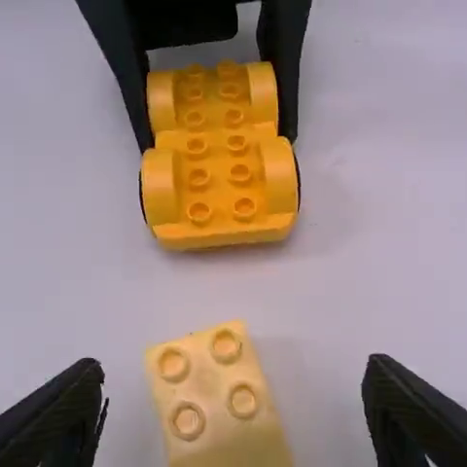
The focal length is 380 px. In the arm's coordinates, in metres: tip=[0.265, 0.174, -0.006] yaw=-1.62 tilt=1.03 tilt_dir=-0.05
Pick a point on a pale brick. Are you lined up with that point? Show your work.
Pale brick: pixel (217, 408)
Going straight down, the gripper lands at: (236, 390)
Error right in the picture ≈ -0.006 m
Error up in the picture ≈ -0.004 m
Picture right, in the arm's axes = (cos(yaw), sin(yaw)) = (cos(-1.62), sin(-1.62)) = (-0.049, -0.999)
Picture up, in the arm's axes = (-sin(yaw), cos(yaw)) = (0.999, -0.049)
Move = error right × picture right + error up × picture up = -0.006 × (-0.049, -0.999) + (-0.004) × (0.999, -0.049) = (-0.004, 0.006) m
Target = tip + move = (0.265, 0.174) + (-0.004, 0.006) = (0.261, 0.180) m
Distance to move = √((-0.004)² + 0.006²) = 0.007 m
Lined up (within 0.02 m)? 0.007 < 0.02, so yes
